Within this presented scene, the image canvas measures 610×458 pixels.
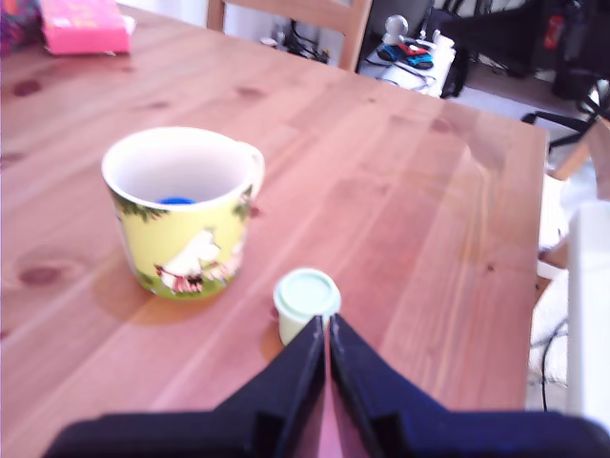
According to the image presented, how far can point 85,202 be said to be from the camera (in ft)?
1.078

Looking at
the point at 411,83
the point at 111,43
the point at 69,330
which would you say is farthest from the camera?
the point at 411,83

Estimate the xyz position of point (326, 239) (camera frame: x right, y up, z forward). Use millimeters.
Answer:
(14, -5, 332)

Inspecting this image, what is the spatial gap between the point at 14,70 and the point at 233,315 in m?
0.427

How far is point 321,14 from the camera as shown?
0.824 metres

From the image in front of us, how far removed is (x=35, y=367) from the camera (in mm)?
226

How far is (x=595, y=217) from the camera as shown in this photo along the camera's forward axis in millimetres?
383

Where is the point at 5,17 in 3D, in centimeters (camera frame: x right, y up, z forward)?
(-34.4, 24.5, 48.6)

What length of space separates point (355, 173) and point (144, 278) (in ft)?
0.729

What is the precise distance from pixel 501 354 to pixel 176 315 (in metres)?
0.202

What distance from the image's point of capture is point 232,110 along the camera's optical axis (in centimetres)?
47.4

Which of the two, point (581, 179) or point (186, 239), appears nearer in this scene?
point (186, 239)

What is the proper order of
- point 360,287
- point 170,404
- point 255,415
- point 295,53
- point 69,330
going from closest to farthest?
point 255,415
point 170,404
point 69,330
point 360,287
point 295,53

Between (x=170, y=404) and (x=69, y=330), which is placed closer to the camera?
(x=170, y=404)

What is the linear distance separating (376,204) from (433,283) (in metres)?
0.094

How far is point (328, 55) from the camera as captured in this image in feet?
4.335

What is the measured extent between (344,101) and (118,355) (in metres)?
0.400

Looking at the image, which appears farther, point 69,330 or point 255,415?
point 69,330

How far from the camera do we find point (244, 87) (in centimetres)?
52.5

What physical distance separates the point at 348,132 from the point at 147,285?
288 millimetres

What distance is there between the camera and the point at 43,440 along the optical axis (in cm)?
19.9

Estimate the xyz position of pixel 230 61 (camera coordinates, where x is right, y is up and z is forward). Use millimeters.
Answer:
(-105, 232, 584)

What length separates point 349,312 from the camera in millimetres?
280
